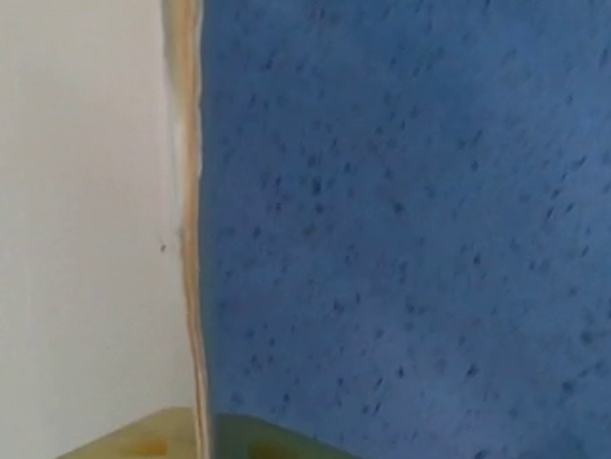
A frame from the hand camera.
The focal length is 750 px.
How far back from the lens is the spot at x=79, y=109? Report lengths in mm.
177 mm.
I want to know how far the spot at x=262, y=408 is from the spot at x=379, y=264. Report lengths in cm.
5.9 cm.
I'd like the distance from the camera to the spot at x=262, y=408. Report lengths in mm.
236 mm.
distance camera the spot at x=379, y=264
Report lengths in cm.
25.1 cm.
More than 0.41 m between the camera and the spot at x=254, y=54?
No.
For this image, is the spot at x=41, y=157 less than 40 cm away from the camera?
Yes.
